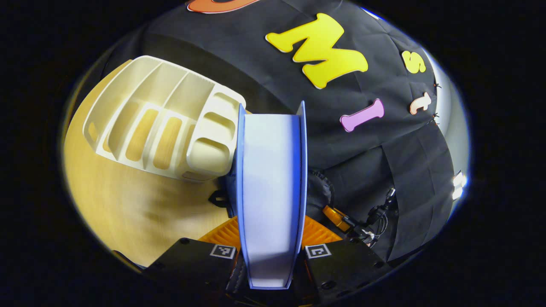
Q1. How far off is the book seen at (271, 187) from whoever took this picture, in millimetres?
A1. Its depth is about 84 mm.

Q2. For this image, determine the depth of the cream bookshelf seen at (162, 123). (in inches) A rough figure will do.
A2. It's 11 in away.

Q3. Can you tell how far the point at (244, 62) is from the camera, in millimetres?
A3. The depth is 353 mm.

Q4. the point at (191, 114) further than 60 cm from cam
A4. no

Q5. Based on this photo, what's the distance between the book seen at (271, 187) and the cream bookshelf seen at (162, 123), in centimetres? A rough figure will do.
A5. My estimate is 41 cm.

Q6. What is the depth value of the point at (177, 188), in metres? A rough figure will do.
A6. Somewhere near 0.29 m.

